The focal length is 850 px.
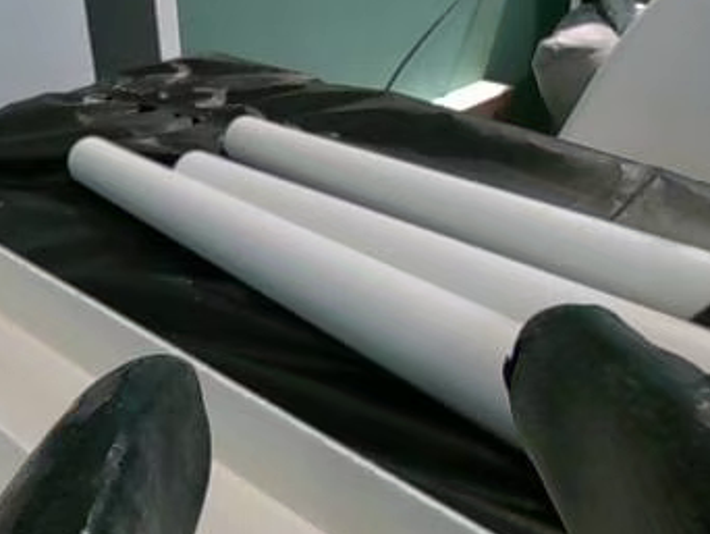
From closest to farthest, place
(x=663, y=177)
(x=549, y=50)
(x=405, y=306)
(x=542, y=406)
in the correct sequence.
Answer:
(x=542, y=406)
(x=405, y=306)
(x=663, y=177)
(x=549, y=50)

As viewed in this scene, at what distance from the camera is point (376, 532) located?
0.193 meters

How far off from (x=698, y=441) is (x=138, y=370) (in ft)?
0.187

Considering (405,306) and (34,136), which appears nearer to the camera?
(405,306)

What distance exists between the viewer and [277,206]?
1.116ft

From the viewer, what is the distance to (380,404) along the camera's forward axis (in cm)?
26.3

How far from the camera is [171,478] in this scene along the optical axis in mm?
82

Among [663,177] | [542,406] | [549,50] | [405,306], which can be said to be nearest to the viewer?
[542,406]

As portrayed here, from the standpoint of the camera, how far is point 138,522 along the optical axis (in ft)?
0.228

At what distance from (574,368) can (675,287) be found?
0.208 metres

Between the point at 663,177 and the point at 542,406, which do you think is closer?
the point at 542,406

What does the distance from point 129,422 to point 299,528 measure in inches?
5.45

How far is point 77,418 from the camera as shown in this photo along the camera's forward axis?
0.079 m

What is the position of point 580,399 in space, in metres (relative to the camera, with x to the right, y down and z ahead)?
(0.023, 0.014, 0.088)

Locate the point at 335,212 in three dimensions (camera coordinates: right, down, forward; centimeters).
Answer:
(-0.9, -2.0, 32.8)

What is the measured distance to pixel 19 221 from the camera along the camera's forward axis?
1.286 ft

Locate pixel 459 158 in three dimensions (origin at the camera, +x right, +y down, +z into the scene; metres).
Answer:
(0.051, -0.053, 0.425)

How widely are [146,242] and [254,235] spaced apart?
7.8 centimetres

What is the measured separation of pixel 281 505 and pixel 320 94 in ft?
1.021

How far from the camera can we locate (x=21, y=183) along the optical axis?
42.7 centimetres

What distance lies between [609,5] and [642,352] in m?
1.186

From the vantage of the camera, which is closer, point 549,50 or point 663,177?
point 663,177

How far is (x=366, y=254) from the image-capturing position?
0.985ft
